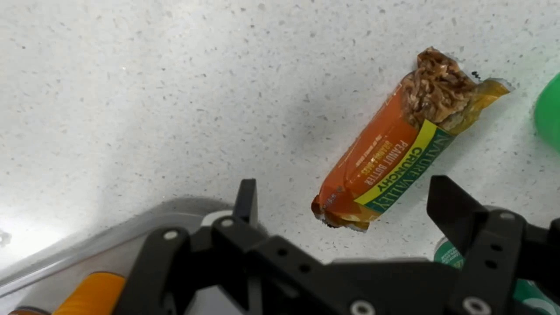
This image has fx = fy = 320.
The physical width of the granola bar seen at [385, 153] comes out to 4 centimeters.
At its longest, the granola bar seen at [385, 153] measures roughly 12 centimeters.
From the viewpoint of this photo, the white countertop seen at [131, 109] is 21 centimeters away.
